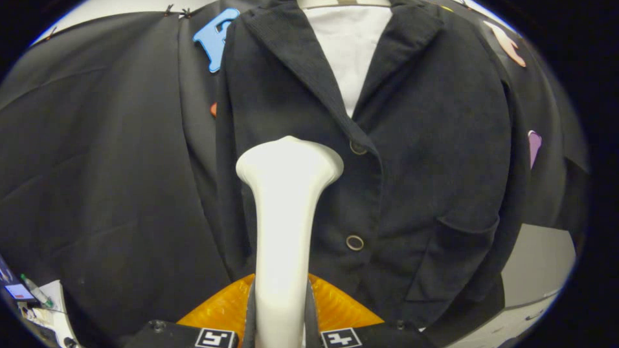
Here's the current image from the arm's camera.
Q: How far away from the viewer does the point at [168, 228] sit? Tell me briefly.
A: Somewhere near 64.8 cm.
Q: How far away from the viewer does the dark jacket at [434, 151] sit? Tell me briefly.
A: Somewhere near 19.0 cm.
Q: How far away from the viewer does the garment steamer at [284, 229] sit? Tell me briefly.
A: Somewhere near 12.0 cm.
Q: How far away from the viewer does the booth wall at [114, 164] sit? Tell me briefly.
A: Somewhere near 44.7 cm.
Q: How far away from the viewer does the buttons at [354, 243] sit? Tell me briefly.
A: Somewhere near 23.0 cm.
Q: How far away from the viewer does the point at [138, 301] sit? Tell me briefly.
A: Somewhere near 41.3 cm.
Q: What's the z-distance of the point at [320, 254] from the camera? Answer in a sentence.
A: The point at [320, 254] sits about 25.1 cm away.
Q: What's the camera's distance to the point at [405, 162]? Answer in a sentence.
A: It's 20.3 cm away.
